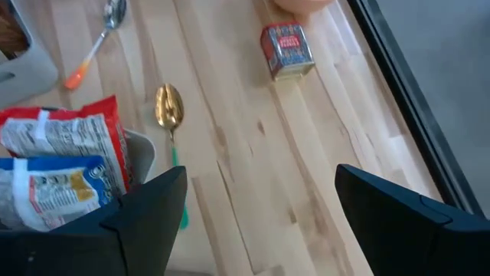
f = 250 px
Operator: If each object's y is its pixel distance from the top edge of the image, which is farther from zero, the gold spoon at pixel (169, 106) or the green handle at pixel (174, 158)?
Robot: the green handle
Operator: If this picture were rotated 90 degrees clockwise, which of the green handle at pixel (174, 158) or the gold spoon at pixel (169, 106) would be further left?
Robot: the green handle
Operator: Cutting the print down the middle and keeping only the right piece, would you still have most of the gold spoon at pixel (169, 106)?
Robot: no
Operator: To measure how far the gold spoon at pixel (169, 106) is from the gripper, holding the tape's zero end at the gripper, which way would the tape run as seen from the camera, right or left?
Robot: left
